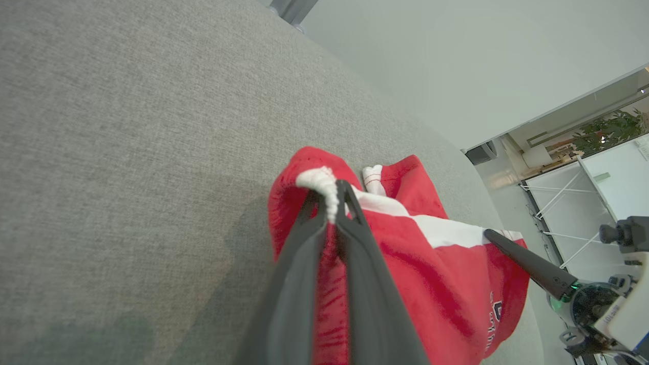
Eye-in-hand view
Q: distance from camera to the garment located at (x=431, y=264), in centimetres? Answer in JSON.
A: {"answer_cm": 14.0}
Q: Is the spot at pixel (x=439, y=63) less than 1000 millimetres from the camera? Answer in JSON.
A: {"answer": true}
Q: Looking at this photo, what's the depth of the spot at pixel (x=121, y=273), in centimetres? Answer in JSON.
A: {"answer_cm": 10.1}
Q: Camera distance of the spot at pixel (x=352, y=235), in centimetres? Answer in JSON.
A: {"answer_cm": 7.7}
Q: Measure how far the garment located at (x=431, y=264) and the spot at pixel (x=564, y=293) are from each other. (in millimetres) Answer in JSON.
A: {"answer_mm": 156}
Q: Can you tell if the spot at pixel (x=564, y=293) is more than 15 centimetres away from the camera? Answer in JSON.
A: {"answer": true}
